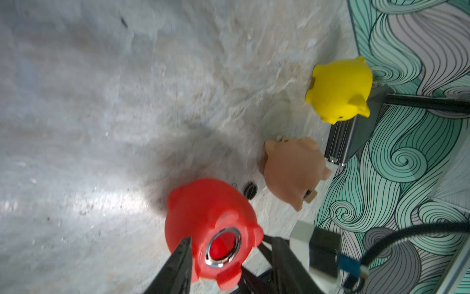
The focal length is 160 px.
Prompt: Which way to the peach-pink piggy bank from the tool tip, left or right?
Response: Right

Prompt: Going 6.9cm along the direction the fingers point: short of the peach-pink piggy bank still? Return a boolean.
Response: True

